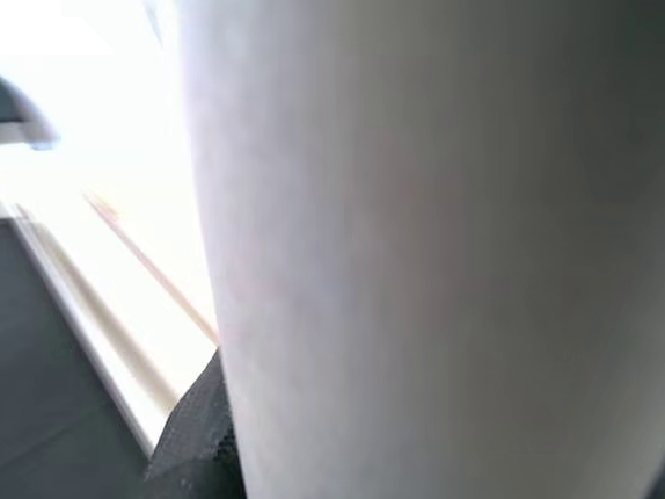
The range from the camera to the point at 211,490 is 63 mm.
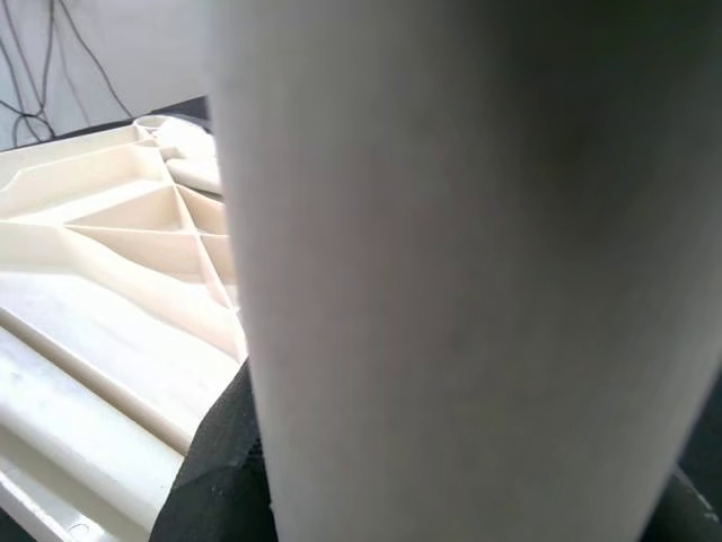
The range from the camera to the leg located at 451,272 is 48 mm.
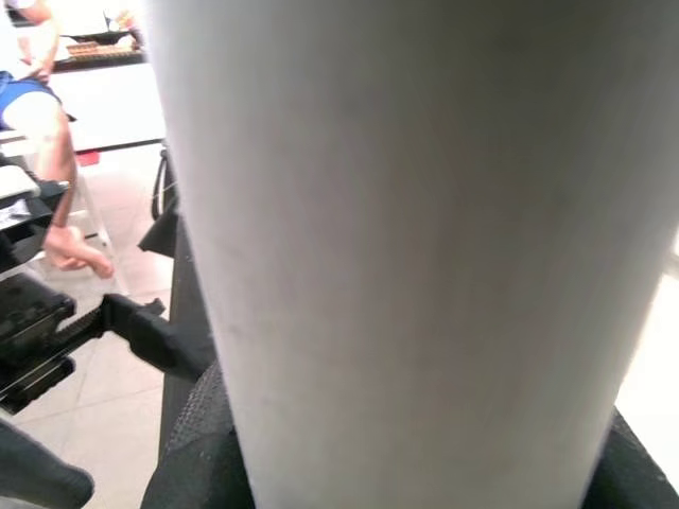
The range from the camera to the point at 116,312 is 227 mm.
